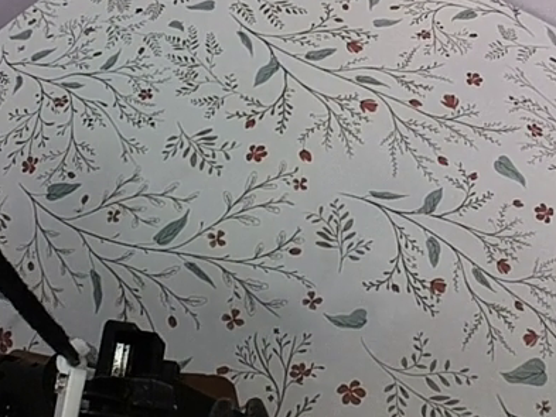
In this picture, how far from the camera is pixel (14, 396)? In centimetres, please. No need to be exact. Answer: 18cm
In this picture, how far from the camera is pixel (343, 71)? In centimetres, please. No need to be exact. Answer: 42cm
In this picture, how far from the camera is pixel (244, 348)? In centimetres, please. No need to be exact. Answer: 31cm
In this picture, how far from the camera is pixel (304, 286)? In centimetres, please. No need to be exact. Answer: 33cm
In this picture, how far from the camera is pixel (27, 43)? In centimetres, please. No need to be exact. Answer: 49cm
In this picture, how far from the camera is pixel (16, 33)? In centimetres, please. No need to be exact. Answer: 50cm
